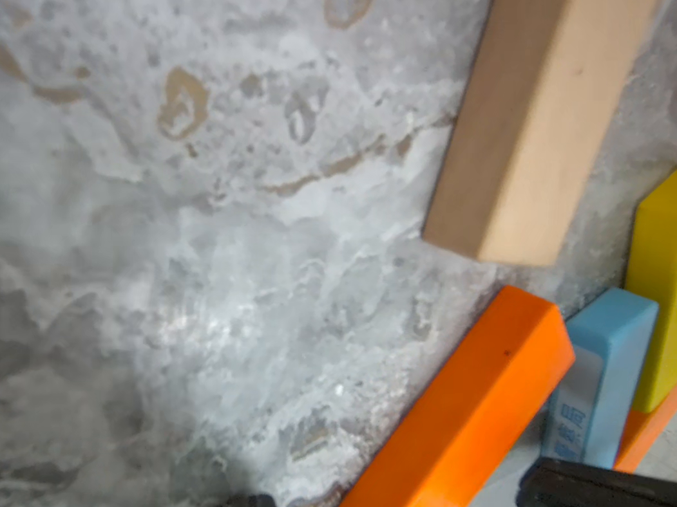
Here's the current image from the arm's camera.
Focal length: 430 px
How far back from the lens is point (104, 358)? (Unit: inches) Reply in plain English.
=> In this image, the depth of point (104, 358) is roughly 2.4in.
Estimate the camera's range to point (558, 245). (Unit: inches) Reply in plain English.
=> From the viewpoint of this photo, point (558, 245) is 4.2in away.
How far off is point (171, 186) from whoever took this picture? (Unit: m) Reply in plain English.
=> The depth of point (171, 186) is 0.061m.
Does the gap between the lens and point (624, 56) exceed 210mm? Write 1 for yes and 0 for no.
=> 0
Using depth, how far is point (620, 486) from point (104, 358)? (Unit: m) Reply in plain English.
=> Straight-line distance, point (620, 486) to point (104, 358): 0.147m.
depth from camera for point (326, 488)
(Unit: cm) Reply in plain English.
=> The camera sees point (326, 488) at a depth of 10.9cm.
